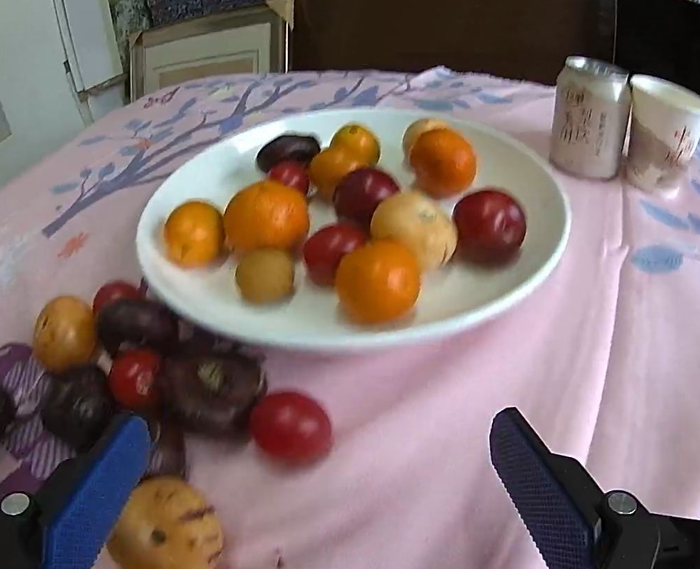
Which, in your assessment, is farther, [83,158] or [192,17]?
[192,17]

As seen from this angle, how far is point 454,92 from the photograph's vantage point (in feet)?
1.513

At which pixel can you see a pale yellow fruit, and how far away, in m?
[412,227], 0.201 m

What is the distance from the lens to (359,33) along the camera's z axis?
102.3cm

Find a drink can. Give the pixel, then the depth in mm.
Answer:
(590, 119), 273 mm

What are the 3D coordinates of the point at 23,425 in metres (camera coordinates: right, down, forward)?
(-0.172, 0.074, 0.169)

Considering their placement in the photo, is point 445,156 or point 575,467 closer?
point 575,467

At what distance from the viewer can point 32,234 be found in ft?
1.031

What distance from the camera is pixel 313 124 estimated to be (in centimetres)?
33.8

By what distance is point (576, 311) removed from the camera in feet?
0.660

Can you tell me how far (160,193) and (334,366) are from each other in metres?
0.171

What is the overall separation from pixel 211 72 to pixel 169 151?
0.960 m

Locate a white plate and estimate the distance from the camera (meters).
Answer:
(540, 250), 0.200 meters

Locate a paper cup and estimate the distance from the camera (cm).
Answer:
(662, 133), 24.4 cm

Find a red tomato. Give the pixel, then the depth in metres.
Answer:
(291, 425), 0.146 metres

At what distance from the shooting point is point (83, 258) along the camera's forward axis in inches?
10.74

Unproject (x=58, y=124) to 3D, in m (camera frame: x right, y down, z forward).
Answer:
(-0.977, -0.553, 1.134)

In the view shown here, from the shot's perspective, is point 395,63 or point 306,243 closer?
point 306,243

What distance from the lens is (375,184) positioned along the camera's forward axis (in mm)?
231

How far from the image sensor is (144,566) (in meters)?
0.100

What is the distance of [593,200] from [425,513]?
256mm

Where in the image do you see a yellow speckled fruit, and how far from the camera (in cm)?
[167,535], 10.7 cm

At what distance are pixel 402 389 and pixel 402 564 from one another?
7.5 centimetres
